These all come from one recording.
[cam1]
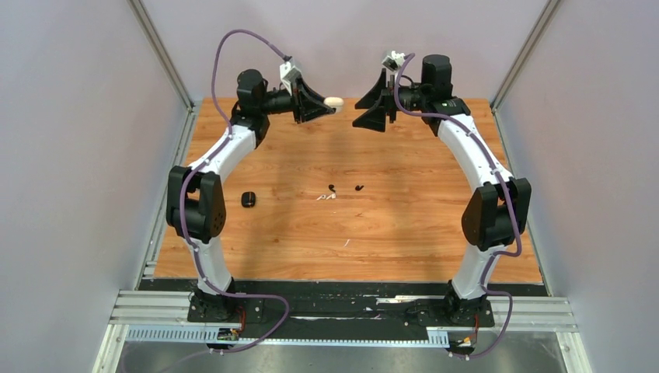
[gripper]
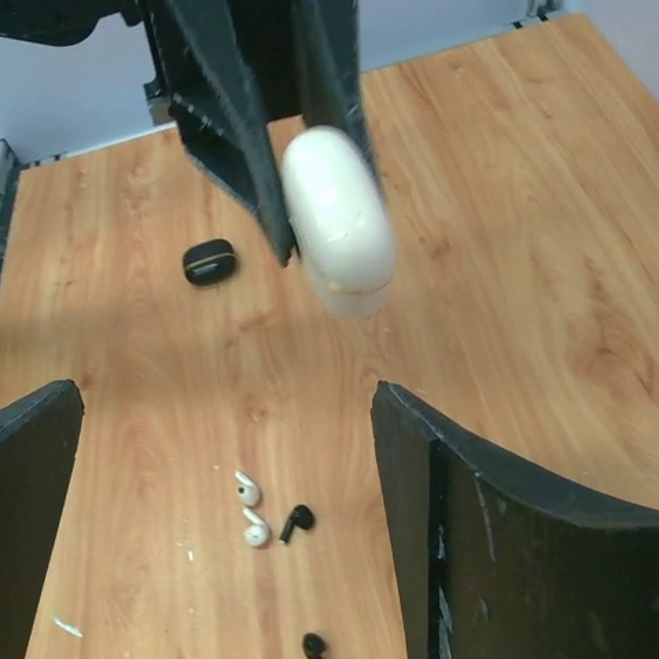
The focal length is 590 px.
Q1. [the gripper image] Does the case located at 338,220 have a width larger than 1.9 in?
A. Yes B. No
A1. B

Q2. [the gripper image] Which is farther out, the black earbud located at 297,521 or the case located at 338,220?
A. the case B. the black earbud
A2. B

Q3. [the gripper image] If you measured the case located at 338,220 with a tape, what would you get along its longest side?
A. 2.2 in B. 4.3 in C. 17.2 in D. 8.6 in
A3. A

